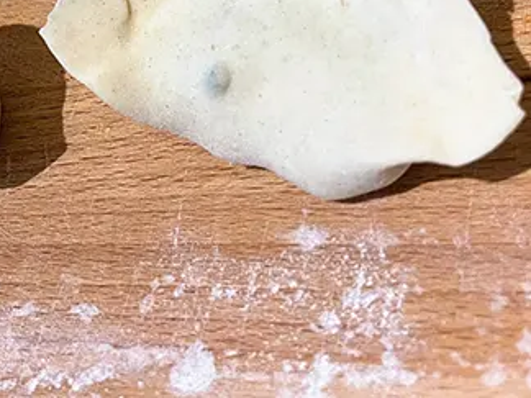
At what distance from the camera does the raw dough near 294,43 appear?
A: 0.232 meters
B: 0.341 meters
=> B
